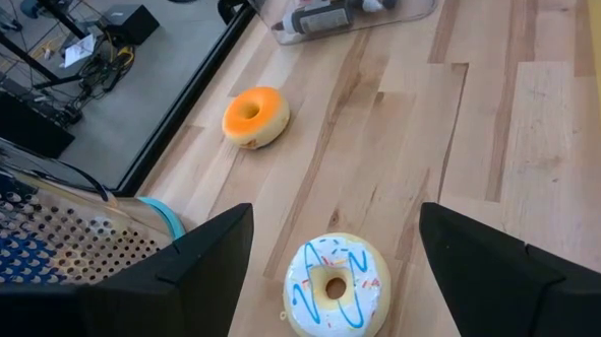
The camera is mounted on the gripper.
tcp to the white sprinkled donut near (337, 283) along the approach axis, how far about 4.3 in
